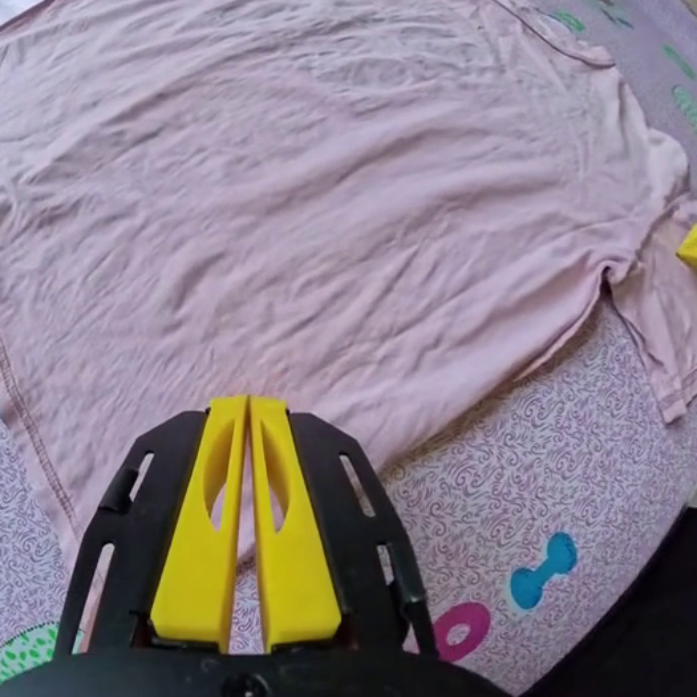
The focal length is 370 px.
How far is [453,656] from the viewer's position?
0.574 ft

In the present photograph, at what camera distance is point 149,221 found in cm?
20.2

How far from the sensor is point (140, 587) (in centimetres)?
5.2

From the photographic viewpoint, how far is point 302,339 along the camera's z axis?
0.198 metres

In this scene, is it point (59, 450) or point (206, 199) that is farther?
point (206, 199)

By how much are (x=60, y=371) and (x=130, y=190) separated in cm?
12.5

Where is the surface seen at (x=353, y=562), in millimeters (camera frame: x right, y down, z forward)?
(3, 43, 69)

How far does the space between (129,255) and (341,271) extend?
5.00 inches

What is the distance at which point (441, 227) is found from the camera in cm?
22.6

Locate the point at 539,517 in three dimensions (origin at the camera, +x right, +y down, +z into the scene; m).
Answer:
(0.121, 0.095, 0.200)

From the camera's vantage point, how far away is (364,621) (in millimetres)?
57

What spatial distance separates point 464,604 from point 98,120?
41.0 centimetres

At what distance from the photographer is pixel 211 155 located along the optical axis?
21.7cm

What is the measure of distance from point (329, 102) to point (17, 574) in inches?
14.85

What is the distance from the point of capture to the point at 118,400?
17.7 cm

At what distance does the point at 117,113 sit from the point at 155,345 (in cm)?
19.0

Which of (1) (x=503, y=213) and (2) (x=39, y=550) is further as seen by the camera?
(1) (x=503, y=213)

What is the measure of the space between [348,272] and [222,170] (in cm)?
10.4

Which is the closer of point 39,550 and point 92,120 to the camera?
point 39,550

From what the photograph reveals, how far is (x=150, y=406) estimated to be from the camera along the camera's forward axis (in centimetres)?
17.9

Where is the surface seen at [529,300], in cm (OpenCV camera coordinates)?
(11.3, -3.2, 22.3)
